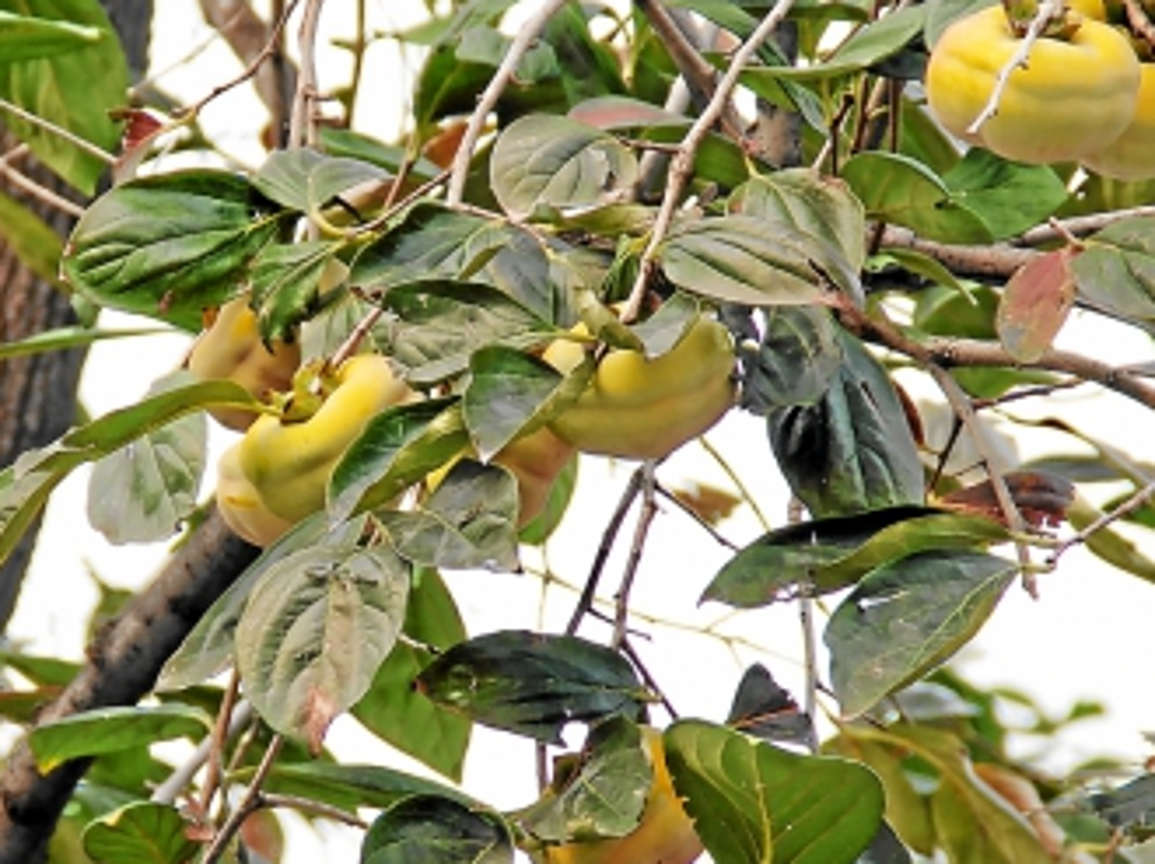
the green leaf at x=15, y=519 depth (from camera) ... 1.40 m.
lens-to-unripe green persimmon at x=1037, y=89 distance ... 1.32 m.
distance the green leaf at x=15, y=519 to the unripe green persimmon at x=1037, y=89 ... 0.35 m.
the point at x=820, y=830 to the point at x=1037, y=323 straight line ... 0.18 m.
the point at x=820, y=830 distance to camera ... 1.30 m.
